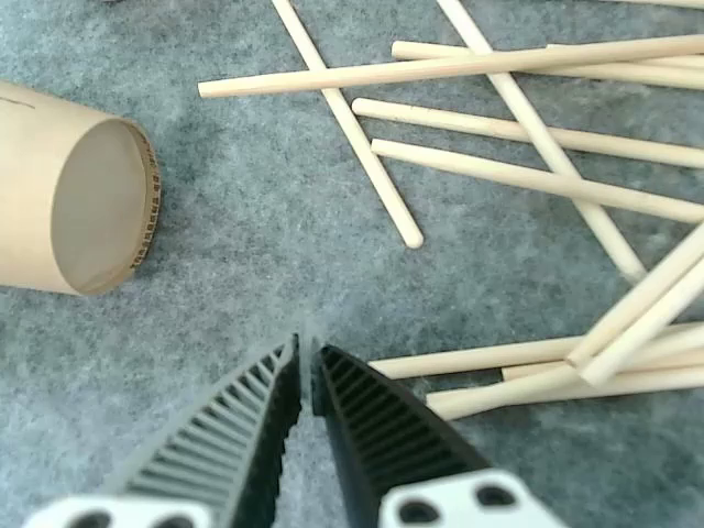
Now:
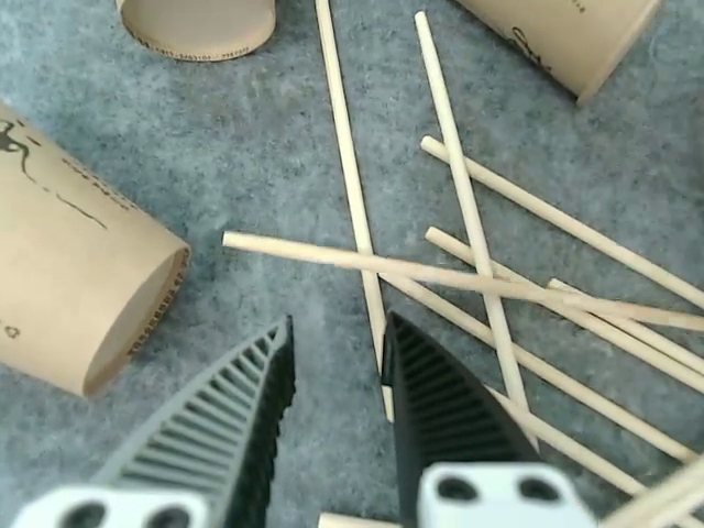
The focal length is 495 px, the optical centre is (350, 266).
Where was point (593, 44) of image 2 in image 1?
out of view
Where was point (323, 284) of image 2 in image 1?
[302, 143]
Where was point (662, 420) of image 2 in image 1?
out of view
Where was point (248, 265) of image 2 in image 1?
[223, 154]
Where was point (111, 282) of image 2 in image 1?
[49, 147]
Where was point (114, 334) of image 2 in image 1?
[76, 210]
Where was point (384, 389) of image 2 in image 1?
[396, 221]
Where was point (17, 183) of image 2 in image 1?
out of view
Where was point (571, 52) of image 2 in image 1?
out of view
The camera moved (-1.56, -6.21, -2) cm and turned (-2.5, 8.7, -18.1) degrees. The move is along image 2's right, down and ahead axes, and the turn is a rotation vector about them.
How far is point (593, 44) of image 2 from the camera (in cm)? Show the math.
In image 1: out of view, so can't triangulate
Estimated depth ≈ 16.2 cm
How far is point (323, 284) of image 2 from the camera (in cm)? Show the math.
In image 1: (302, 143)
Lens distortion: small
Without the rotation = (302, 143) rotated by (2.5, -8.7, 18.1) degrees = (271, 96)
Shift in y = 96 − 284 = -188 px
Pixels from centre = 96 − 266 = -170 px
Depth = (focal length × move down − pixels from centre × move ahead) / shift = (495 × (-6.21) − (-170) × (-2)) / (-188) = (-3073.95 − 340) / (-188) = -3413.95 / (-188) = 18.2 cm
